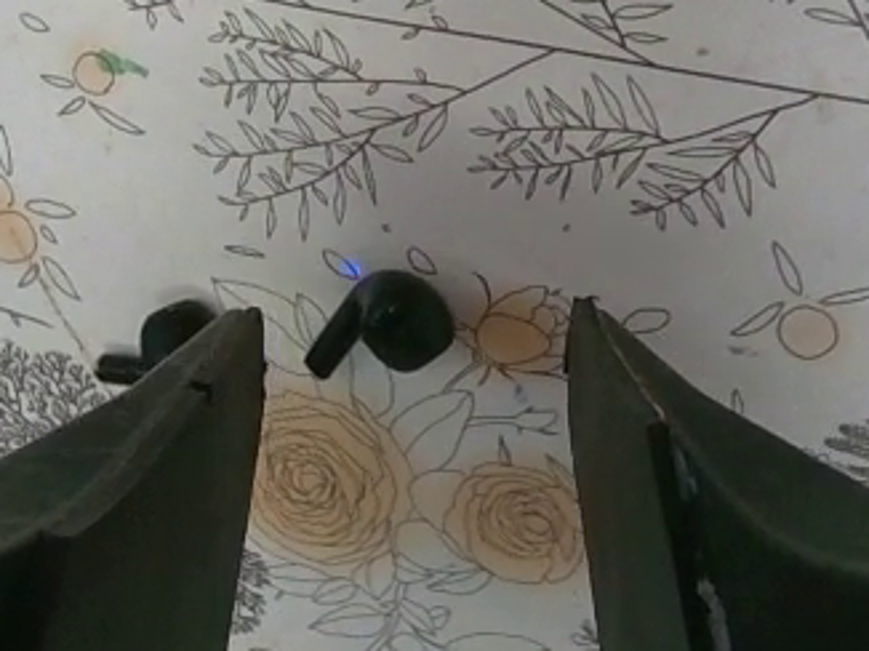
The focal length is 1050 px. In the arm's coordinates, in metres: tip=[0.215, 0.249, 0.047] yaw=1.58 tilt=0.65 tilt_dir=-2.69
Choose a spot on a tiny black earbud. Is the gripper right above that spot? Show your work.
Tiny black earbud: pixel (403, 321)
Going straight down, the gripper lands at: (480, 256)
Offset right in the image: about -0.012 m
Offset up in the image: about -0.012 m
Image right, in the arm's axes = (cos(yaw), sin(yaw)) = (cos(1.58), sin(1.58)) = (-0.009, 1.000)
Image up, in the arm's axes = (-sin(yaw), cos(yaw)) = (-1.000, -0.009)
Move = offset right * image right + offset up * image up = -0.012 * (-0.009, 1.000) + (-0.012) * (-1.000, -0.009) = (0.012, -0.012) m
Target = tip + move = (0.215, 0.249) + (0.012, -0.012) = (0.227, 0.237) m
Distance to move = sqrt(0.012^2 + (-0.012)^2) = 0.017 m
Lined up (within 0.02 m)? 0.017 < 0.02, so yes
